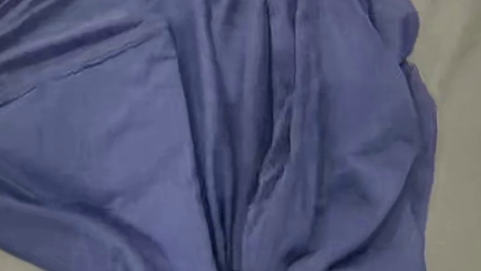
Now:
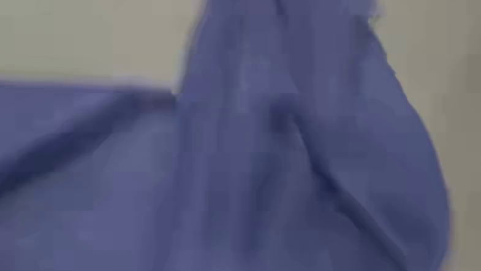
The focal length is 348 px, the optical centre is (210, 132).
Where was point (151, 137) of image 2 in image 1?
out of view
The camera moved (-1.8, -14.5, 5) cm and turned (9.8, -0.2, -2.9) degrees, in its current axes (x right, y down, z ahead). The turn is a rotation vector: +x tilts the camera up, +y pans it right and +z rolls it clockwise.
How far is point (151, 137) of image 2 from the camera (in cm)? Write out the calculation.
Same point in image 1: out of view, so can't triangulate
Depth ≈ 30.0 cm
